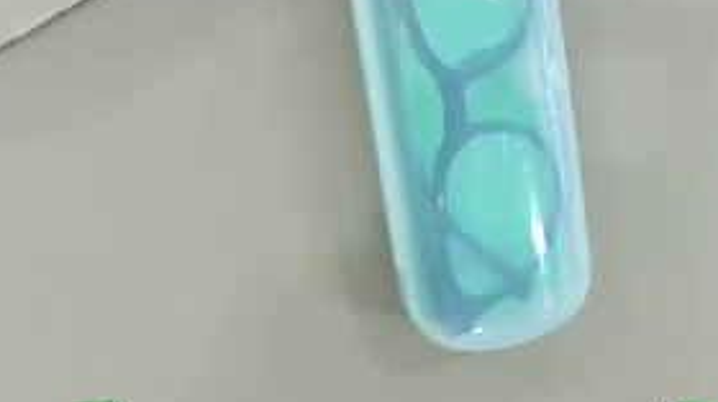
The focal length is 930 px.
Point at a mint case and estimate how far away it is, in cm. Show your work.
Pixel: (462, 85)
Edge pixels: (365, 96), (568, 68)
Apparent size = sqrt((568 - 365)**2 + (96 - 68)**2) = 205 px
True size ~ 6.2 cm
Depth = focal length * true size / apparent size = 930 * 6.2 / 205 = 28.1 cm
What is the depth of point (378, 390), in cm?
30.6
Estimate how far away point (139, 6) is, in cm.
25.9
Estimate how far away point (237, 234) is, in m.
0.281
